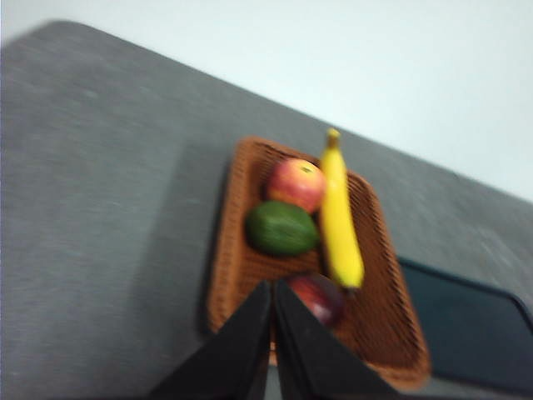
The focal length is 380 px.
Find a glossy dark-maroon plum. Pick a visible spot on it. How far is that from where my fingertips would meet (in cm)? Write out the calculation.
Where the fingertips would meet: at (275, 291), depth ≈ 12.3 cm
Glossy dark-maroon plum: at (316, 297), depth ≈ 31.7 cm
Ahead = object depth - fingertip depth = 31.7 - 12.3 = 19.4 cm
Right of the fingertips ≈ 3.6 cm
Down from the fingertips ≈ 5.1 cm
Straight-line distance = √(ahead² + right² + down²) = √(19.4² + 3.6² + 5.1²) = 20.4 cm
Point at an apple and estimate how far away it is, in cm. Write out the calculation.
Pixel: (296, 184)
Edge pixels: (271, 173), (323, 192)
Size in pixels = √((323 - 271)² + (192 - 173)²) = 55 px
Actual size ≈ 6.3 cm
Distance from the camera = focal length · actual size / size in pixels = 380 · 6.3 / 55 = 43.5 cm
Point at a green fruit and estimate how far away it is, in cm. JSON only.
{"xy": [282, 229], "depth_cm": 37.9}
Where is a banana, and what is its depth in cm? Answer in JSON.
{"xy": [341, 218], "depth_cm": 43.4}
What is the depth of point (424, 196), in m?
0.706
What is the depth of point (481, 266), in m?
0.602
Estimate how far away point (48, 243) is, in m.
0.327
